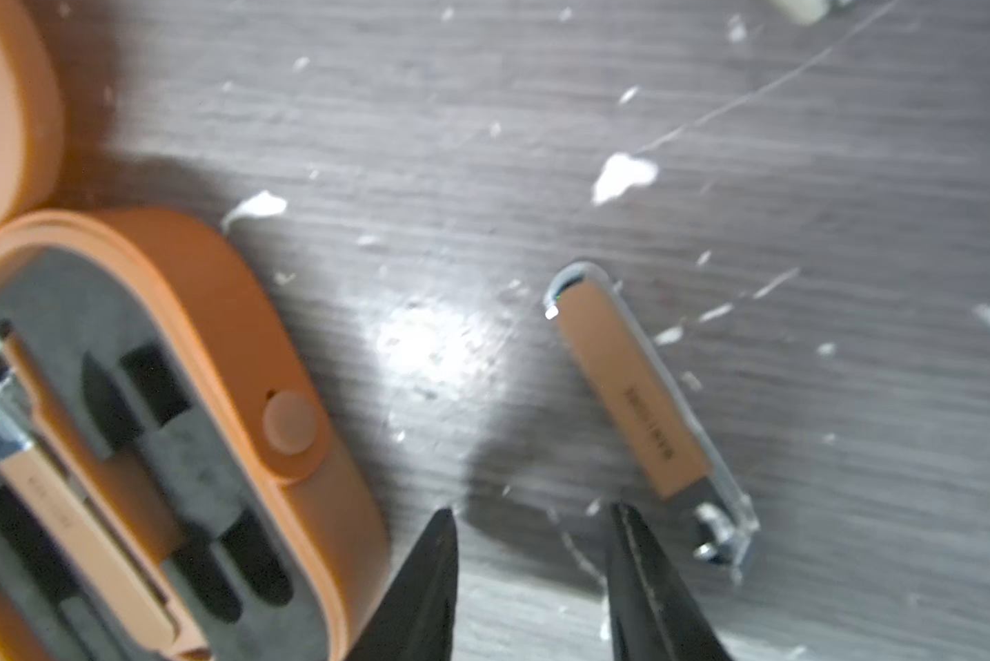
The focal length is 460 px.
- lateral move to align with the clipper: Right: 0.7in.
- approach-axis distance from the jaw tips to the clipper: 0.2in.
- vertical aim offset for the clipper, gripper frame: Up: 1.0in.
